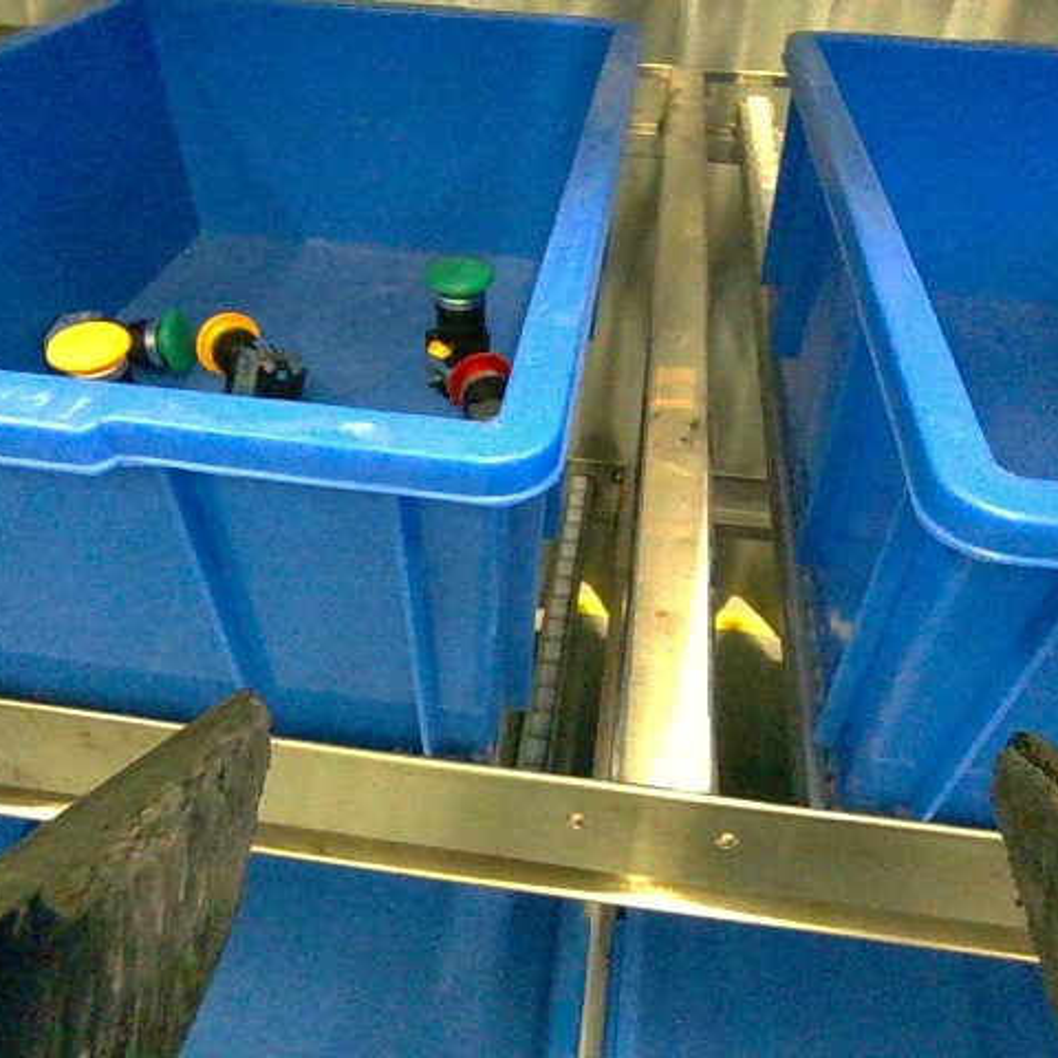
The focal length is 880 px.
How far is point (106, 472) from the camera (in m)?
0.249
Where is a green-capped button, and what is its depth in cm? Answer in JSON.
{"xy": [457, 285], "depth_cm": 54.6}
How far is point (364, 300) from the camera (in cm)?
62.5
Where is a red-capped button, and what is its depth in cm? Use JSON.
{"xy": [479, 382], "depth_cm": 51.6}
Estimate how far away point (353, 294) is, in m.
0.633
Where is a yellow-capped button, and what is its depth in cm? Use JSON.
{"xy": [89, 344], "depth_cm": 47.8}
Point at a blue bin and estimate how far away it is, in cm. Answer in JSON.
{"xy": [287, 452], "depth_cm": 22.5}
